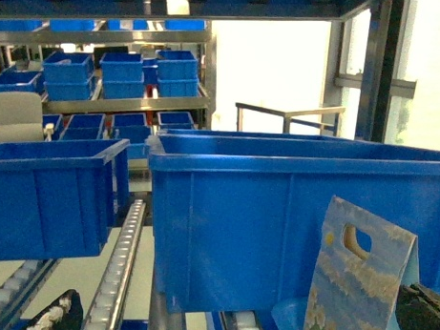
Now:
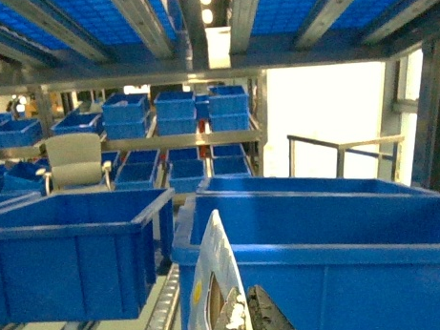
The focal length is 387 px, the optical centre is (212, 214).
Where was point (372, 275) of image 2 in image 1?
[332, 184]
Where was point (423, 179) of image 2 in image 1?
[365, 134]
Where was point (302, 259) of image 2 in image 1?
[271, 167]
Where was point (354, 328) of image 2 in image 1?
[314, 235]
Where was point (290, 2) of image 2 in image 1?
out of view
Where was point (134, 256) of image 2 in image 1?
[95, 192]
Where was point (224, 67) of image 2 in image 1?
[183, 15]
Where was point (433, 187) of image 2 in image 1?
[374, 141]
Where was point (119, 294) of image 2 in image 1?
[80, 231]
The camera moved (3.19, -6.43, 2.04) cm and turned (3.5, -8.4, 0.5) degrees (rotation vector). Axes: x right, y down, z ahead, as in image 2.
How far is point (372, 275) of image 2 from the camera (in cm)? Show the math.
Match in image 1: (332, 184)
Lens distortion: small
With the camera's turn undone = (332, 184) rotated by (-3.5, 8.4, -0.5) degrees = (397, 205)
Disparity in y = 205 − 275 = -70 px
Pixels from centre = 205 − 214 = -9 px
Depth = (focal length × move down − pixels from centre × move ahead) / disparity = (387 × (-6.43) − (-9) × 2.04) / (-70) = (-2488.41 − (-18.36)) / (-70) = -2470.05 / (-70) = 35.3 cm
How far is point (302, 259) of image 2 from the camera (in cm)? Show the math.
Match in image 1: (271, 167)
Lens distortion: small
With the camera's turn undone = (271, 167) rotated by (-3.5, 8.4, -0.5) degrees = (330, 189)
Disparity in y = 189 − 259 = -70 px
Pixels from centre = 189 − 214 = -25 px
Depth = (focal length × move down − pixels from centre × move ahead) / disparity = (387 × (-6.43) − (-25) × 2.04) / (-70) = (-2488.41 − (-51)) / (-70) = -2437.41 / (-70) = 34.8 cm
